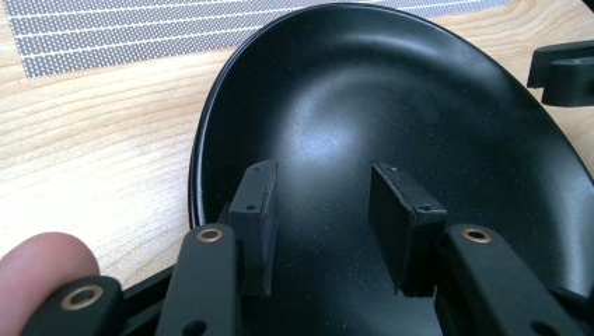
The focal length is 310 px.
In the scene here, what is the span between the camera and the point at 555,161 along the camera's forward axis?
7.07 inches

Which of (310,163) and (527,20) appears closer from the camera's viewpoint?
(310,163)

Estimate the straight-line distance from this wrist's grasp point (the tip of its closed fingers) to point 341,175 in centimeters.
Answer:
5.2

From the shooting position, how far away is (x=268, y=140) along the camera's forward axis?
14.2 centimetres

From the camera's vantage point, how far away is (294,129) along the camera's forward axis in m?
0.160

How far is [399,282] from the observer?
80 mm

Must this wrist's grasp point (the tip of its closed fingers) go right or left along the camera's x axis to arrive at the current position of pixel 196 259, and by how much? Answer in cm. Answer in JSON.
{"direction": "left", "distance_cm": 2.9}

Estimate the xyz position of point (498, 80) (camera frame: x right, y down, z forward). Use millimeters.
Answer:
(127, -56, 191)

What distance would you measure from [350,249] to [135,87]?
136mm

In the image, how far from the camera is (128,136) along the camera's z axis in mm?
146

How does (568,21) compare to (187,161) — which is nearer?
(187,161)

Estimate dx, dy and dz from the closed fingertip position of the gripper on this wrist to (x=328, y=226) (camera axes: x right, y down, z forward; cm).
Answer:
(0.5, 2.0, 3.1)

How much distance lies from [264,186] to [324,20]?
11.7 cm

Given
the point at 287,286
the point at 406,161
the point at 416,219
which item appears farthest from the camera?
the point at 406,161

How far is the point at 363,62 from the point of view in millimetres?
180

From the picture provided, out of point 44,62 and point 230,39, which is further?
point 230,39

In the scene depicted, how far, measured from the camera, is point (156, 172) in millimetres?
143

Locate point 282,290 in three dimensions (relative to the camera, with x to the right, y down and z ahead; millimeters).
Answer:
(-5, 44, 110)

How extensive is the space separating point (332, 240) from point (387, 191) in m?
0.059

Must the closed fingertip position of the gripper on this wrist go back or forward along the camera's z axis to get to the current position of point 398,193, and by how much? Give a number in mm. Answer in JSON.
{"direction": "back", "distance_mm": 31}

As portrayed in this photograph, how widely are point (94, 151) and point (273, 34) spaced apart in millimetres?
97

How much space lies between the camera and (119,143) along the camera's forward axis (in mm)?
143

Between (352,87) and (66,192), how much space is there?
0.151 meters

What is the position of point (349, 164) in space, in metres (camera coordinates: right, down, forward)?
(0.029, -0.002, 0.168)

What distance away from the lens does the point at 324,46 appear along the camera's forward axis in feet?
0.545

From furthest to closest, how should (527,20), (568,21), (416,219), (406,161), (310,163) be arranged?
(568,21) → (527,20) → (406,161) → (310,163) → (416,219)
